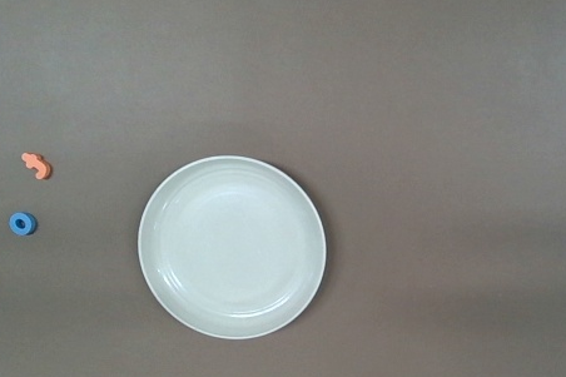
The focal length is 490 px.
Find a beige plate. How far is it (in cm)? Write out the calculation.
Position in the image: (232, 246)
Opposite edges: (160, 185), (304, 309)
Size in the image = √((304 - 160)² + (309 - 185)²) = 190 px
Actual size ≈ 20.0 cm
Depth = focal length · actual size / size in the image = 490 · 20.0 / 190 = 51.6 cm
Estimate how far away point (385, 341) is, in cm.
55.2
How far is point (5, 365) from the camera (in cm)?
57.6
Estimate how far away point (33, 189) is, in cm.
52.9
